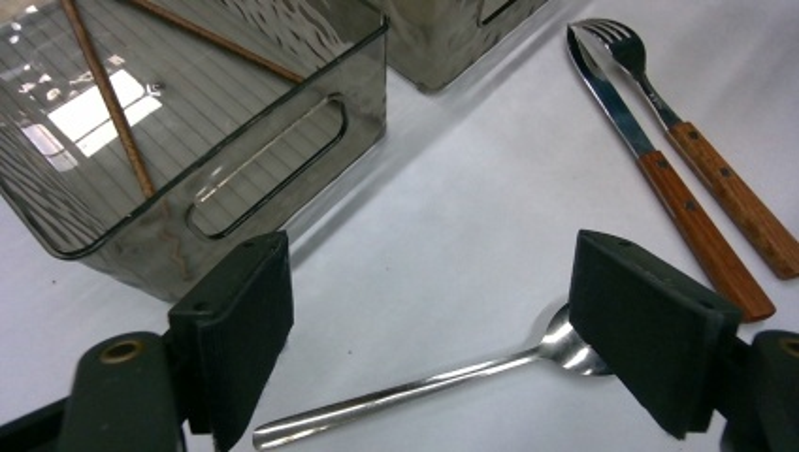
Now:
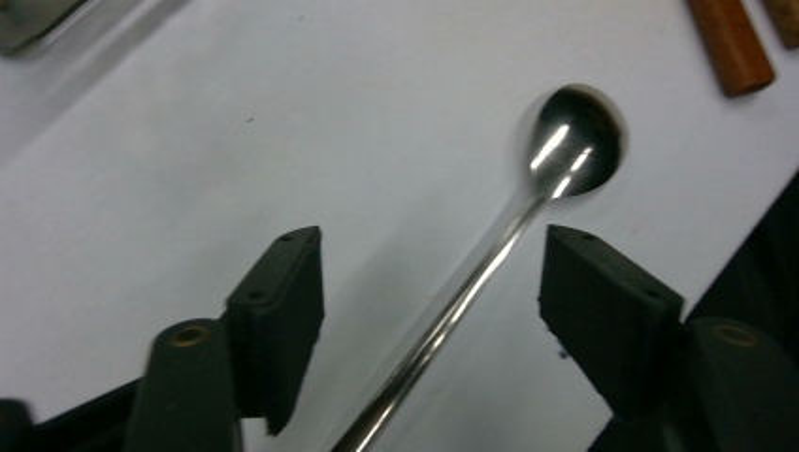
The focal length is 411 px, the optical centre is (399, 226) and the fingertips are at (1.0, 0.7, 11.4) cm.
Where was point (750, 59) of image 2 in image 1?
[749, 294]
